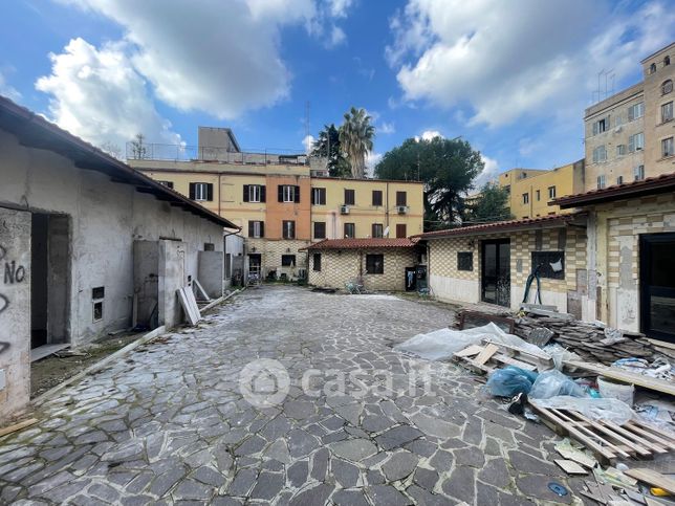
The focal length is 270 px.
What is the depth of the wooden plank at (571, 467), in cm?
248.6
